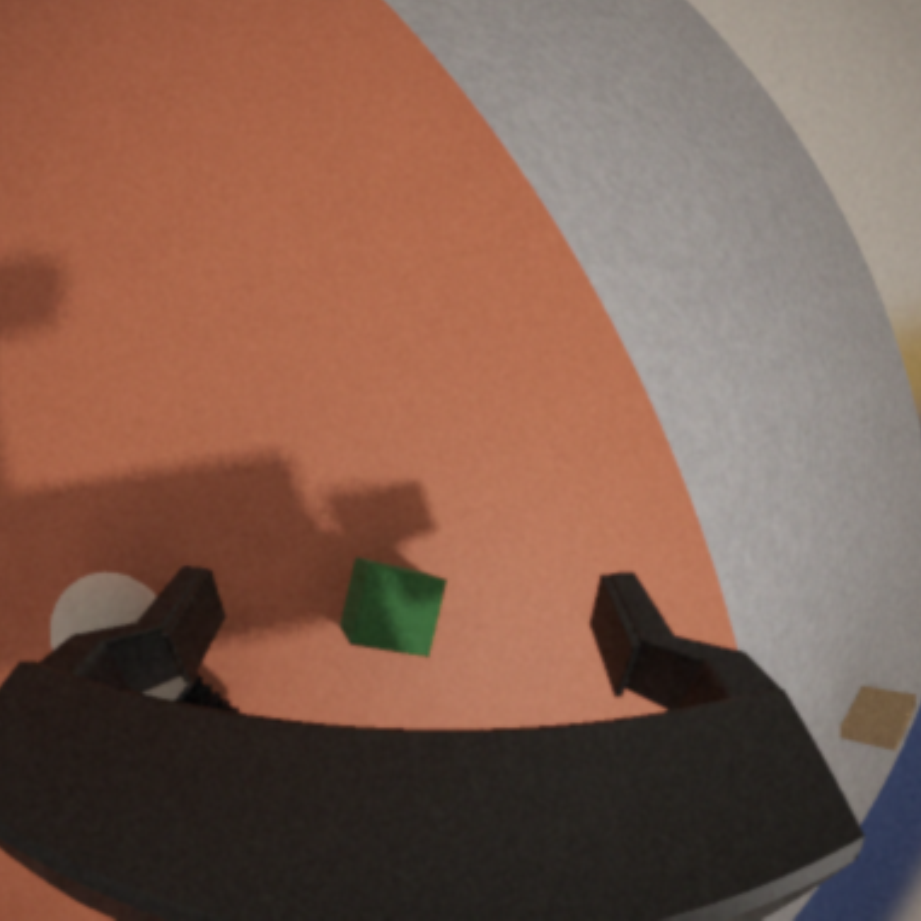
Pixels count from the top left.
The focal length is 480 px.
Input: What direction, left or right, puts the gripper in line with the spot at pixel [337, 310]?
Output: left
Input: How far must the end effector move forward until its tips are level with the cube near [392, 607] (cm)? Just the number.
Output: 1.7
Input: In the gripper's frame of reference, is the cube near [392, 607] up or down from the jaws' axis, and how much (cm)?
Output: 1.6 down
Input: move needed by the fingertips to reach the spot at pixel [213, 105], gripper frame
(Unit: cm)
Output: 10.2 left, 17.9 up, 12.5 forward
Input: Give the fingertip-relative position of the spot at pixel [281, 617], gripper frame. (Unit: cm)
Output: 4.7 left, 3.1 down, 2.5 forward
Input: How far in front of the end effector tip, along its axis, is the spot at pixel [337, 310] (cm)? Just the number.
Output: 9.0
